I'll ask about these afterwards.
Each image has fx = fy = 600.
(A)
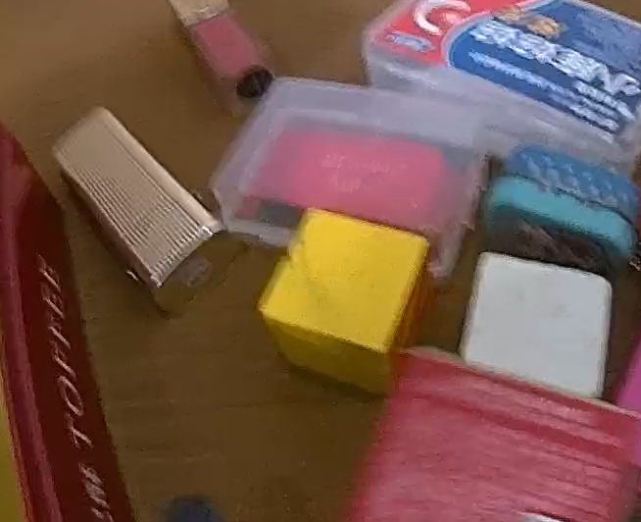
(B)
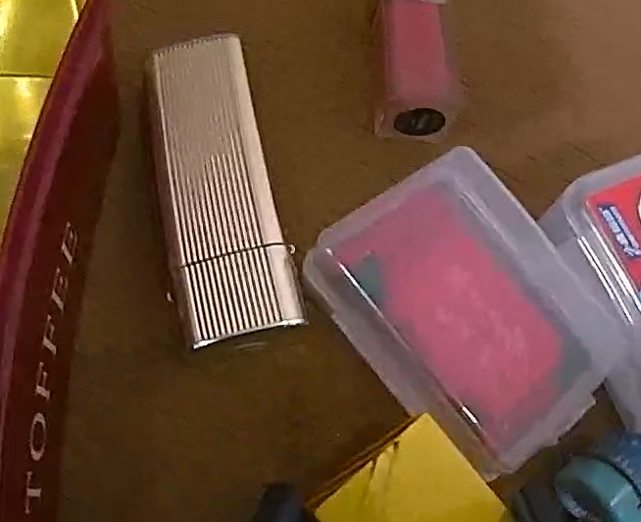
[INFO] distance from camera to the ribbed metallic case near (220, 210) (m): 0.131
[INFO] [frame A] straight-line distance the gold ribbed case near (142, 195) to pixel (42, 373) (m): 0.063
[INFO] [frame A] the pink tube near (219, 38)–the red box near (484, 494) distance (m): 0.177
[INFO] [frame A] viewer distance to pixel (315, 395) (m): 0.145
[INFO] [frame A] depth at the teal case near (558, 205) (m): 0.127
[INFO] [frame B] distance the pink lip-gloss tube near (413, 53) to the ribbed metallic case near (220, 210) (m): 0.069
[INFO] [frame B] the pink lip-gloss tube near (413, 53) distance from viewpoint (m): 0.155
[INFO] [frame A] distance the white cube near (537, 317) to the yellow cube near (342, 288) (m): 0.040
